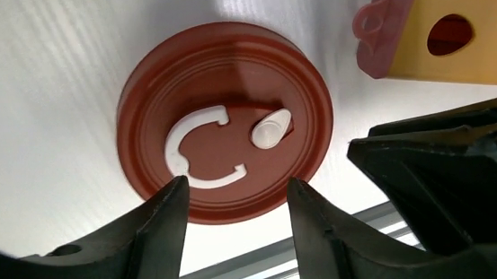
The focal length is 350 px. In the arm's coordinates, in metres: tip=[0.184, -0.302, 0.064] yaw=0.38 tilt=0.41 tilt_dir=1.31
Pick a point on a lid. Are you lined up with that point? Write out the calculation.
Lid: pixel (224, 108)
Where the gripper would land: (223, 143)
Gap right in the picture ≈ 0.001 m
Gap up in the picture ≈ 0.020 m
Picture right, in the arm's axes = (cos(yaw), sin(yaw)) = (cos(0.38), sin(0.38)) = (0.929, 0.371)
Picture up, in the arm's axes = (-sin(yaw), cos(yaw)) = (-0.371, 0.929)
Move = gap right · picture right + gap up · picture up = 0.001 · (0.929, 0.371) + 0.020 · (-0.371, 0.929) = (-0.006, 0.019) m
Goal = tip + move = (0.184, -0.302) + (-0.006, 0.019) = (0.178, -0.283) m
Length of the move = √((-0.006)² + 0.019²) = 0.01992 m
Lined up (within 0.02 m)? 0.01992 < 0.02, so yes
